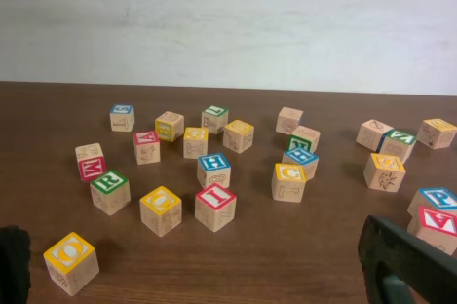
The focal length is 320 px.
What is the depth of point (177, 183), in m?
0.381
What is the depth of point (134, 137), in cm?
41.6
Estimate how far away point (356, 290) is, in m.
0.263
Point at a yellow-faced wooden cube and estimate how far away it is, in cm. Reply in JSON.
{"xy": [239, 130], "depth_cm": 43.0}
